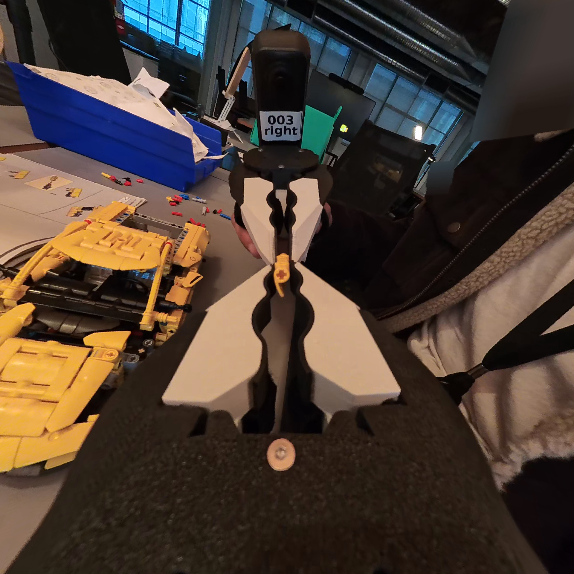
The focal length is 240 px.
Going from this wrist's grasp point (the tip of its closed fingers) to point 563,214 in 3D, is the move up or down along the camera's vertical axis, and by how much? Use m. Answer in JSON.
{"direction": "up", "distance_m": 0.052}

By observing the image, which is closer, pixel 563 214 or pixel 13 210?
pixel 563 214

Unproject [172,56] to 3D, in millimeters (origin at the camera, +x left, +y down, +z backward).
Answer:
(2281, -4595, -4791)

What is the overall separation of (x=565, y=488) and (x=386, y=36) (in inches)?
265.57

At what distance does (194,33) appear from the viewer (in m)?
4.98

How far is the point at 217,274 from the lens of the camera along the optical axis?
1.051 feet

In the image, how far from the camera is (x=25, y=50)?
0.49 meters

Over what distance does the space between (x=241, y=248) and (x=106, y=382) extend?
276mm

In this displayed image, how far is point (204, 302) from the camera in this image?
0.27 metres

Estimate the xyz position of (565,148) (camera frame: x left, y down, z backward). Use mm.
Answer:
(-265, -133, -230)

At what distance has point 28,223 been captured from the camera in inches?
9.70

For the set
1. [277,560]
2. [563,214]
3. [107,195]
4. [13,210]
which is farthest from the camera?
[107,195]

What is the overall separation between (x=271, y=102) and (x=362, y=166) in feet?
3.91

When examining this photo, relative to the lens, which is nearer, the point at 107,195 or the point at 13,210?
the point at 13,210

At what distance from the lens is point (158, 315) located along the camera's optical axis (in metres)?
0.18

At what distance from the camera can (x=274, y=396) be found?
0.21m

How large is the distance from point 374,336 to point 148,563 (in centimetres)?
7.4

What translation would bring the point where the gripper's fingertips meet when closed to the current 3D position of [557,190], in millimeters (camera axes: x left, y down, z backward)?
(-260, -78, -78)

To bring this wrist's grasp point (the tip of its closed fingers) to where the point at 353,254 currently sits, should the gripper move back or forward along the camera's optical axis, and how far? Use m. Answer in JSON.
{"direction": "forward", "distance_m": 0.223}

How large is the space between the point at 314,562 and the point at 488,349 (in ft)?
0.96

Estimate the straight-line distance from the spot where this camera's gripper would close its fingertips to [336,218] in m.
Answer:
0.22

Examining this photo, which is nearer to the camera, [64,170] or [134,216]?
[134,216]

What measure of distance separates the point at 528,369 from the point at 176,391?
280 millimetres

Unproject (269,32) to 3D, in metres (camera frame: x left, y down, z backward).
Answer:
(0.013, -0.188, -0.177)

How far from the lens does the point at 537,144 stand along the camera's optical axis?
0.25 meters

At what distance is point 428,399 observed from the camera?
0.06m

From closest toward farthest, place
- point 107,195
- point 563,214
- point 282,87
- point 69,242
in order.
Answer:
point 69,242
point 282,87
point 563,214
point 107,195
